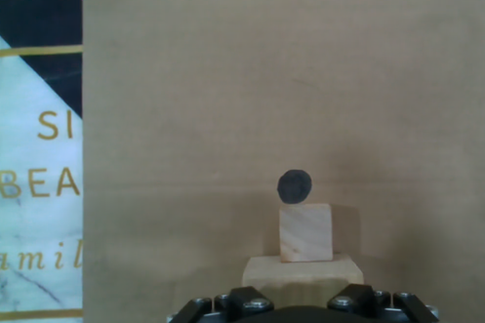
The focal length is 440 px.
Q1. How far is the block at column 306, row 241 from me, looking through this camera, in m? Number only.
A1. 0.203

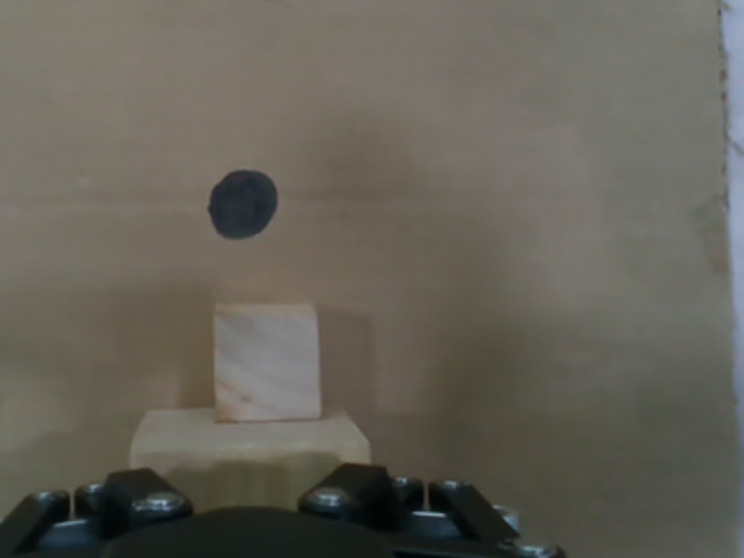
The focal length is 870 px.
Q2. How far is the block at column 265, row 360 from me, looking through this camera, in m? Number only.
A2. 0.201

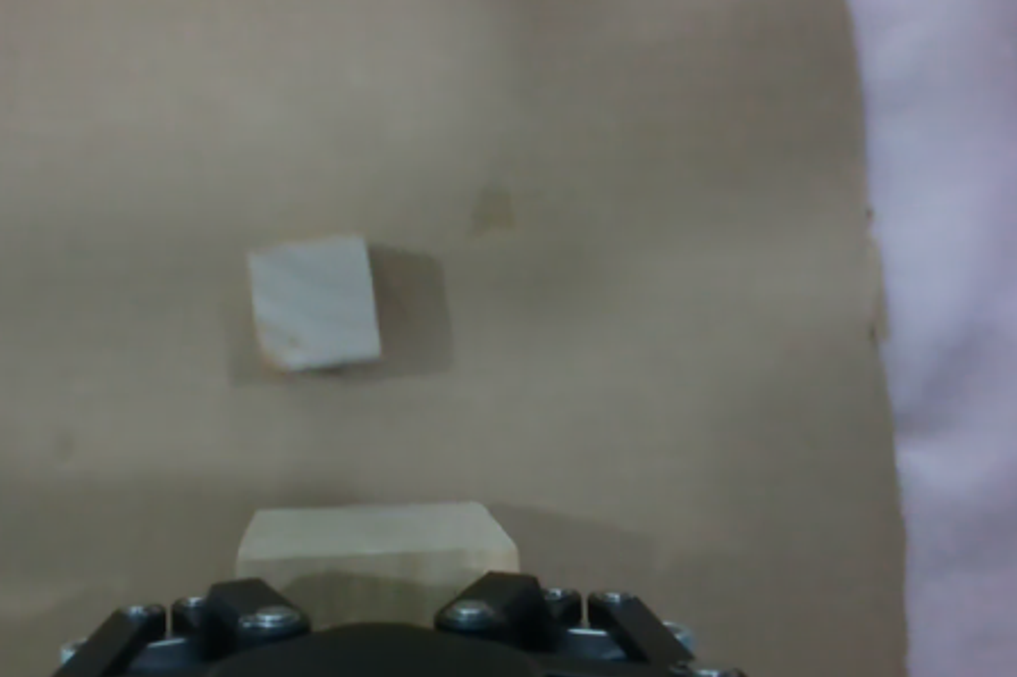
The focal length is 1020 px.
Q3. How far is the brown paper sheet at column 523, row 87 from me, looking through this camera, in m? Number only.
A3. 0.286

